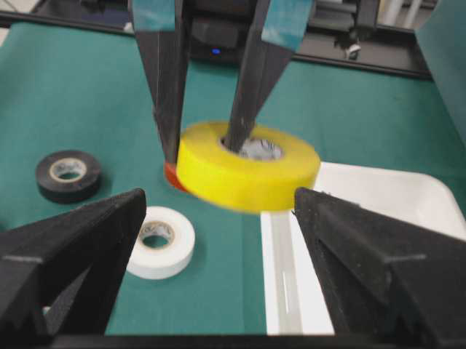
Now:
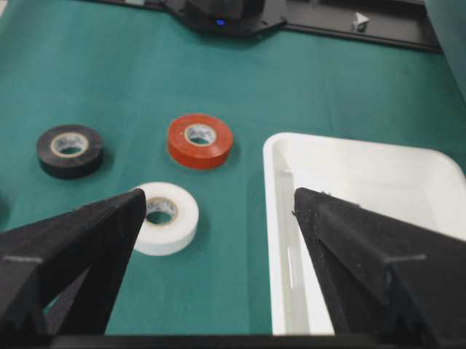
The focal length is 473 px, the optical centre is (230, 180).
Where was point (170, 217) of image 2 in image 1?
[166, 241]
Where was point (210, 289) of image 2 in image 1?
[206, 312]
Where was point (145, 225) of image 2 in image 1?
[141, 247]
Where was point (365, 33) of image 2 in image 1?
[356, 60]
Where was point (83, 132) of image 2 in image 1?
[82, 158]
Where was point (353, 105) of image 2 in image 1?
[346, 131]
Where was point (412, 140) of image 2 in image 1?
[404, 165]
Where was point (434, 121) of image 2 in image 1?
[425, 145]
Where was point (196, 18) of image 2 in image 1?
[193, 47]
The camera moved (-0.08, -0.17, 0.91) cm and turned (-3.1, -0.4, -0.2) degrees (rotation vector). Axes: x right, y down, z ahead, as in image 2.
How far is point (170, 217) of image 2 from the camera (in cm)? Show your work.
In image 1: (166, 241)
Lens distortion: small
Without the rotation = (166, 241) rotated by (3.1, 0.4, 0.2) degrees = (170, 215)
Disparity in y = 215 − 217 = -2 px, too small to triangulate
Estimated depth ≈ 46.1 cm
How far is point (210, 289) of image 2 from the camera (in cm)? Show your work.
In image 1: (206, 312)
Lens distortion: small
Without the rotation = (206, 312) rotated by (3.1, 0.4, 0.2) degrees = (209, 285)
Disparity in y = 285 − 289 = -4 px, too small to triangulate
Estimated depth ≈ 41.2 cm
